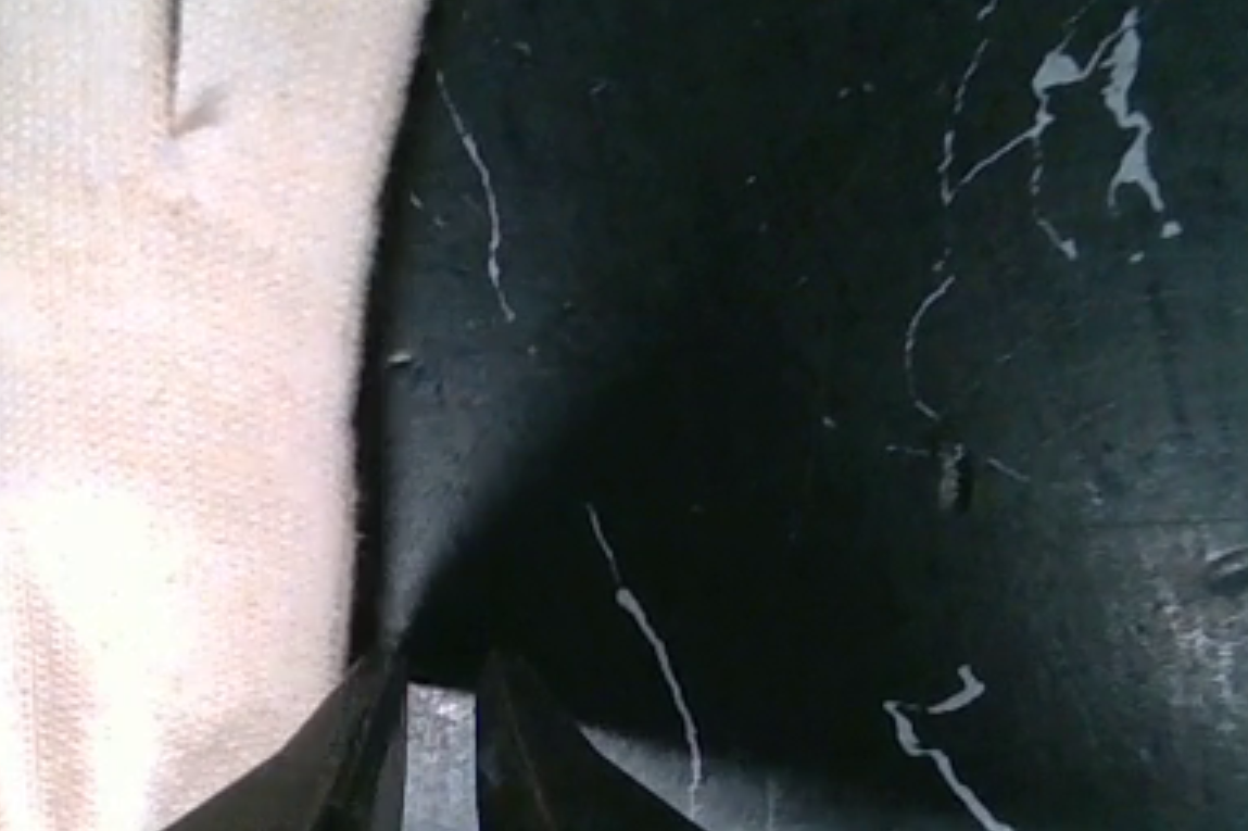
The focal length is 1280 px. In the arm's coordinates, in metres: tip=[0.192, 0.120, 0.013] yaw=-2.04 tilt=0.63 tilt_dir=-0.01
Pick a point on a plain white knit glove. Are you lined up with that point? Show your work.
Plain white knit glove: at (47, 180)
Going straight down, the gripper lands at: (455, 666)
Offset right in the picture ≈ -0.043 m
Offset up in the picture ≈ 0.056 m
Picture right, in the arm's axes = (cos(yaw), sin(yaw)) = (cos(-2.04), sin(-2.04)) = (-0.452, -0.892)
Picture up, in the arm's axes = (-sin(yaw), cos(yaw)) = (0.892, -0.452)
Move = offset right × picture right + offset up × picture up = -0.043 × (-0.452, -0.892) + 0.056 × (0.892, -0.452) = (0.069, 0.013) m
New position = tip + move = (0.192, 0.120) + (0.069, 0.013) = (0.261, 0.133) m
Length of the move = √(0.069² + 0.013²) = 0.070 m
Lined up (within 0.02 m)? 0.070 ≥ 0.02, so no
